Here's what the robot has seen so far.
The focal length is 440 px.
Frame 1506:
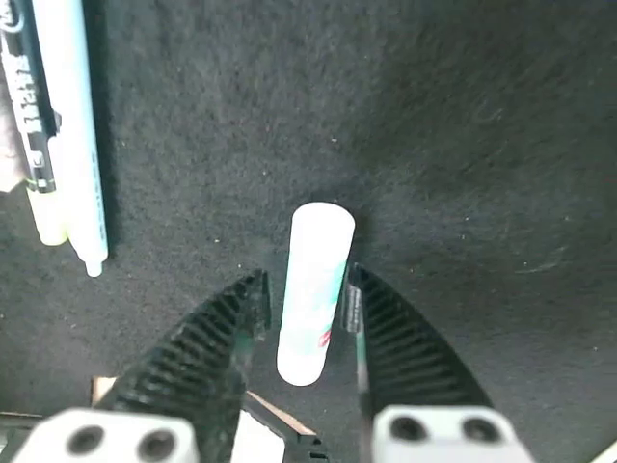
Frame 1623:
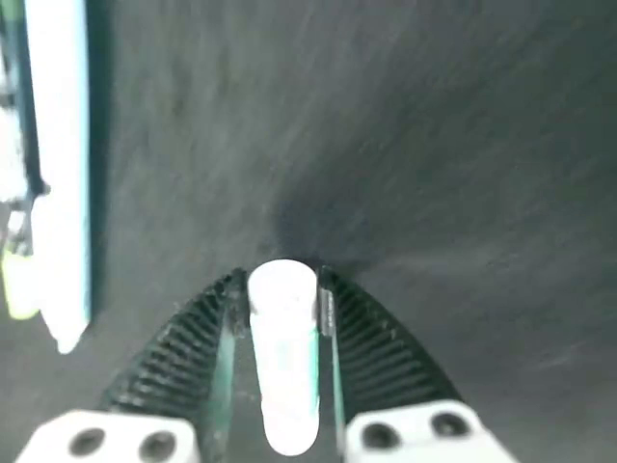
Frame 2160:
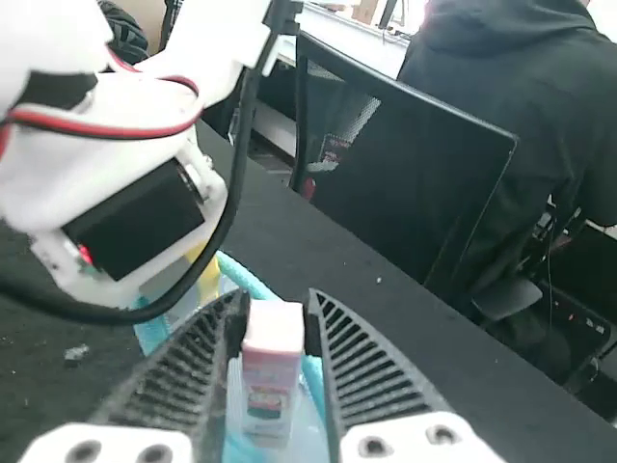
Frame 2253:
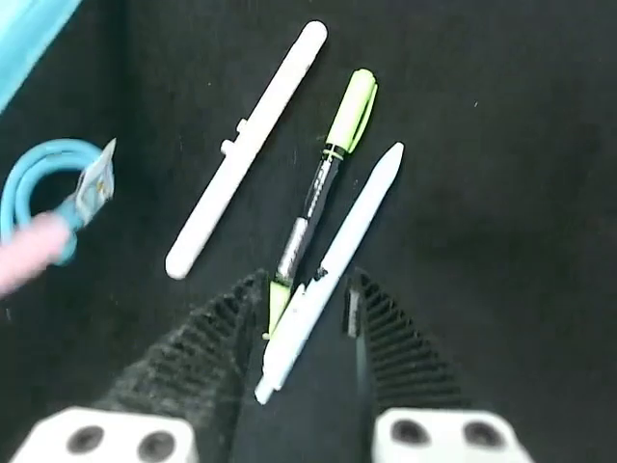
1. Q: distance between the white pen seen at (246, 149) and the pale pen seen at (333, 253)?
Around 0.067 metres
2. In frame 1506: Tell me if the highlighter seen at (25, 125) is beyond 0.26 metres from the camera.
No
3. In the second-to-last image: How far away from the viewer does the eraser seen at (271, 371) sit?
Around 0.125 metres
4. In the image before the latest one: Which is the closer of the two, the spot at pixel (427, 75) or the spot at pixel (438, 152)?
The spot at pixel (438, 152)
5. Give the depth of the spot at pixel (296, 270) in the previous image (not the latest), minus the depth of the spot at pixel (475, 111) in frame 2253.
0.183 metres
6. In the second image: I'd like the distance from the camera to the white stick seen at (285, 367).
Around 0.128 metres
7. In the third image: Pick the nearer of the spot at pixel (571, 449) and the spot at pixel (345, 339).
The spot at pixel (345, 339)
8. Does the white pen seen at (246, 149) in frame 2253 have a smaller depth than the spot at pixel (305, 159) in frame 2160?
Yes
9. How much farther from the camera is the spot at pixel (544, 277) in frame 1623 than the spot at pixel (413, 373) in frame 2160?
0.034 metres
